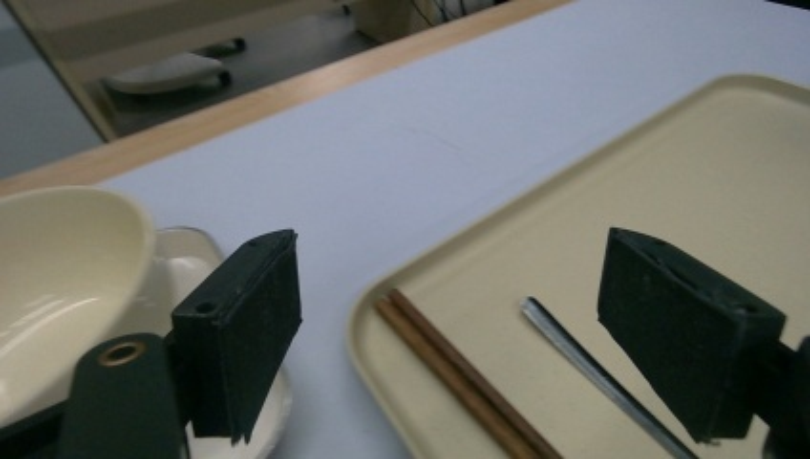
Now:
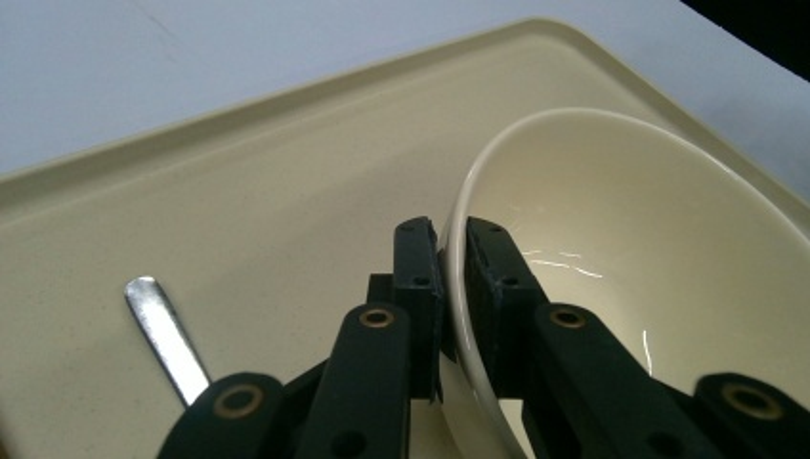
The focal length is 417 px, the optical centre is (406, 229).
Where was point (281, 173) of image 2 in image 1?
[575, 226]
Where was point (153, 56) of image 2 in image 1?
[455, 164]
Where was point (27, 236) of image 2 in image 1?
[447, 282]
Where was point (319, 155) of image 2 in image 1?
[595, 211]
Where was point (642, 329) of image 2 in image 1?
out of view
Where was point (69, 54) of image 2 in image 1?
[410, 173]
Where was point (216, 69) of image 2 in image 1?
[496, 165]
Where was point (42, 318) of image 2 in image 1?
[479, 328]
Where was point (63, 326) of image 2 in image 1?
[492, 331]
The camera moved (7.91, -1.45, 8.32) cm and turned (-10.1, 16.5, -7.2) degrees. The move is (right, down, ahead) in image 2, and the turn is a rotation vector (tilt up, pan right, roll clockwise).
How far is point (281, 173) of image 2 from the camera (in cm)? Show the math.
Same point in image 1: (575, 226)
Lens distortion: small
With the camera's turn undone = (575, 226) rotated by (10.1, -16.5, 7.2) degrees = (451, 167)
Shift in x = 451 − 281 = 170 px
Pixels from centre = 451 − 406 = 45 px
Depth = (focal length × move right − pixels from centre × move ahead) ÷ shift = (417 × 7.91 − 45 × 8.32) ÷ 170 = (3298.47 − 374.4) ÷ 170 = 2924.07 ÷ 170 = 17.2 cm
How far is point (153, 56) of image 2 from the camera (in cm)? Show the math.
Same point in image 1: (455, 164)
Lens distortion: small
With the camera's turn undone = (455, 164) rotated by (10.1, -16.5, 7.2) degrees = (347, 84)
Shift in x = 347 − 153 = 194 px
Pixels from centre = 347 − 406 = -59 px
Depth = (focal length × move right − pixels from centre × move ahead) ÷ shift = (417 × 7.91 − (-59) × 8.32) ÷ 194 = (3298.47 − (-490.88)) ÷ 194 = 3789.35 ÷ 194 = 19.5 cm
